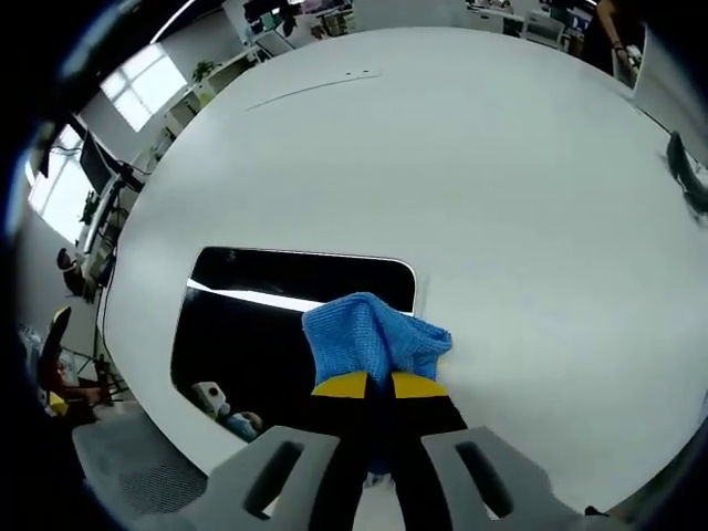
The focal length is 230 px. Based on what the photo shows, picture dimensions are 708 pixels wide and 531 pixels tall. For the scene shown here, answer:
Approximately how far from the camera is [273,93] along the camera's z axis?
1.135 ft

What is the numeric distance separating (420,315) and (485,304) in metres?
0.043

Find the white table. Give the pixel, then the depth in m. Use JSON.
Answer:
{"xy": [498, 166], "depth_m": 0.170}

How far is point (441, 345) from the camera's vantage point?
4.19 inches

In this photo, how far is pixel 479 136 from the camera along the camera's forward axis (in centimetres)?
18.7

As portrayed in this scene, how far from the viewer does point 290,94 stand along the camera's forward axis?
31.9cm

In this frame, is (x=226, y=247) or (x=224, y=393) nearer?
(x=224, y=393)

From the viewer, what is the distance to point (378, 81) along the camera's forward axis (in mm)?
270

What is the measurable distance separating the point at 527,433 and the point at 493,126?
281 millimetres

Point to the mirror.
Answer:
(254, 321)

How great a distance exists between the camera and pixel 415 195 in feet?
0.577

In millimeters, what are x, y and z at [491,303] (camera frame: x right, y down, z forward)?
(81, 22, 134)

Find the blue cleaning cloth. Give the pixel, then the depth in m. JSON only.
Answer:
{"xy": [371, 332], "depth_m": 0.109}

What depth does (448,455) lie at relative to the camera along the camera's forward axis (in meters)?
0.046

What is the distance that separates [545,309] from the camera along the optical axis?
0.403 ft

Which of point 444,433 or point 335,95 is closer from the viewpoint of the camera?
point 444,433

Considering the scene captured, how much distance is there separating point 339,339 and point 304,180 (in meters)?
0.161

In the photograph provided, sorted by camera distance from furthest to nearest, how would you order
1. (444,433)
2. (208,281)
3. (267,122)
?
(267,122) > (208,281) > (444,433)

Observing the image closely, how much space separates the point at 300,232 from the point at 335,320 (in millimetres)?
99

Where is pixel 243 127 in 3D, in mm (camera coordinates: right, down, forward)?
(-213, -247, 308)
